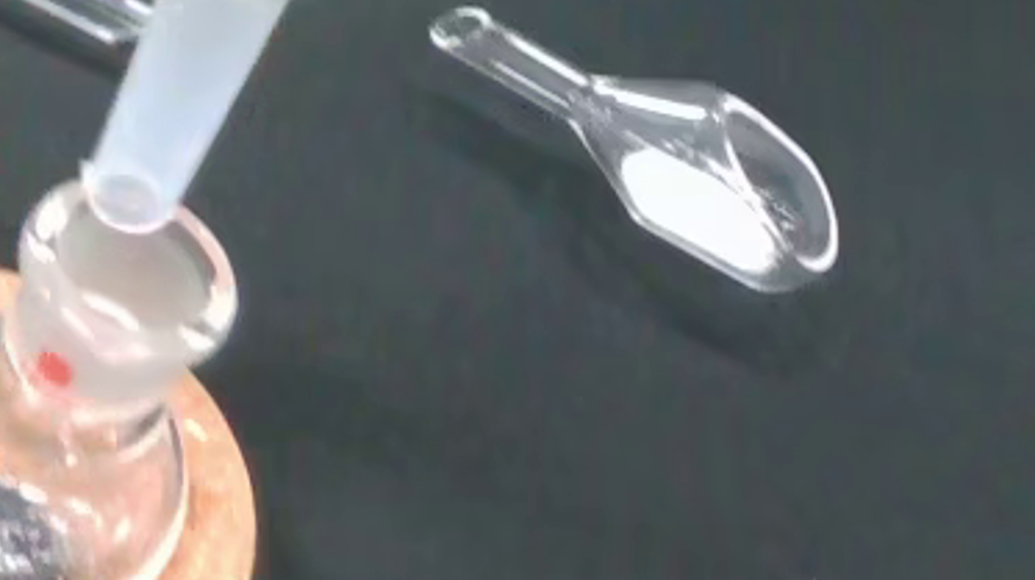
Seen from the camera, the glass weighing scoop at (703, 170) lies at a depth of 0.39 m.
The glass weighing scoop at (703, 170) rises 0.03 m from the table.
